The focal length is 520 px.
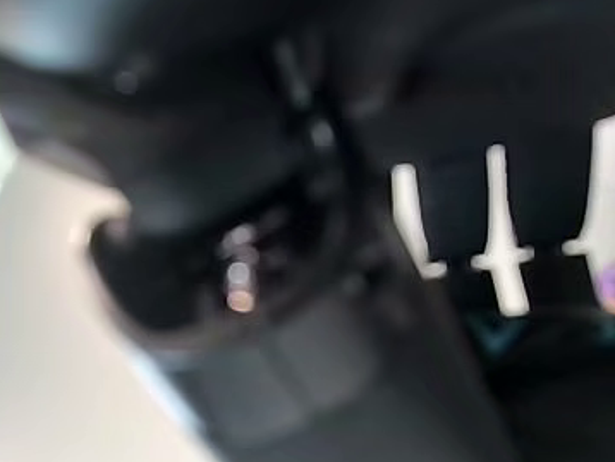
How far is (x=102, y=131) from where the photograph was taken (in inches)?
2.44

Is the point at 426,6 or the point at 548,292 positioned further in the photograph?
the point at 548,292

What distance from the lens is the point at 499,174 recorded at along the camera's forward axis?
0.148 m

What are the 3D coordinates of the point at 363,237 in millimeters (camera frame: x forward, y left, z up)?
(68, -7, -1)

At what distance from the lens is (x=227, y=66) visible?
6.3 cm

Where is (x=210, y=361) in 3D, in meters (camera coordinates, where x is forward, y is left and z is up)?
(0.067, 0.013, -0.017)

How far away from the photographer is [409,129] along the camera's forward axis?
7.4cm

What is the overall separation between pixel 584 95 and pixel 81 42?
0.209ft

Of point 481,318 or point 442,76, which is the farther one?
point 481,318

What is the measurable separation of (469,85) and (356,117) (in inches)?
0.61

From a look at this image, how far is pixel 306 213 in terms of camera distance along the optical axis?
69 mm

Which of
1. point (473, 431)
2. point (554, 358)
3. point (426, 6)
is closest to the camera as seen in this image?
point (426, 6)

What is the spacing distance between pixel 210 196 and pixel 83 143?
0.63 inches

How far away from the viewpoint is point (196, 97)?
0.062 meters

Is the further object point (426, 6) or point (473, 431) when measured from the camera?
point (473, 431)

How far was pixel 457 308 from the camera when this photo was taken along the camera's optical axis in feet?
0.472

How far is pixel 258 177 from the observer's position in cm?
6.8

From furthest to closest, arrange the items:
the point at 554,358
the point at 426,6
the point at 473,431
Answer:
the point at 554,358, the point at 473,431, the point at 426,6

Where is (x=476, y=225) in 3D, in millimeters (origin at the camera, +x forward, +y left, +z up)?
(149, -49, 1)

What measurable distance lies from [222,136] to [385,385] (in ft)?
0.134

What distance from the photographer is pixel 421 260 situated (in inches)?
3.01

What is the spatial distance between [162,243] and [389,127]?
0.035m
